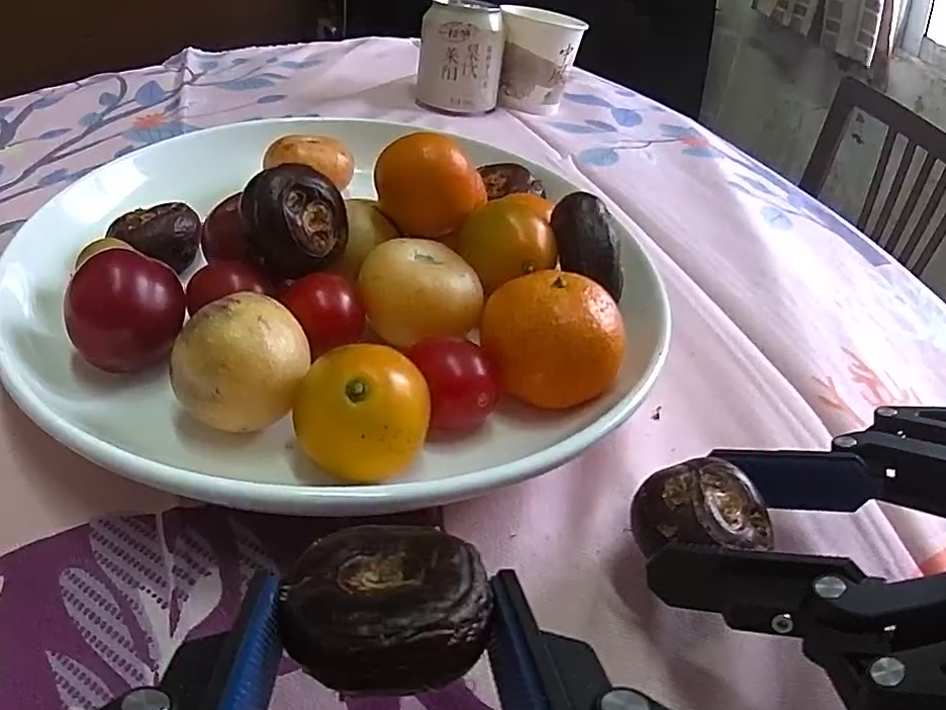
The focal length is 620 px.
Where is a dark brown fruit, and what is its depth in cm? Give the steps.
Location: (388, 611)
Edges: (279, 610), (491, 610)
Size in the image = 491 - 279 = 212 px
Actual size ~ 3.8 cm
Distance from the camera = focal length * actual size / size in the image = 620 * 3.8 / 212 = 11.1 cm
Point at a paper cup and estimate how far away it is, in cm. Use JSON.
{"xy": [540, 40], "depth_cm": 39.8}
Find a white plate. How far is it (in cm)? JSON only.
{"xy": [124, 424], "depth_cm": 18.0}
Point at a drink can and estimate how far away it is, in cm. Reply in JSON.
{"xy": [461, 40], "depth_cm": 38.8}
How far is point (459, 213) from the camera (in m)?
0.21
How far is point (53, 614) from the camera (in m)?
0.15
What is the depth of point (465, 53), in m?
0.40
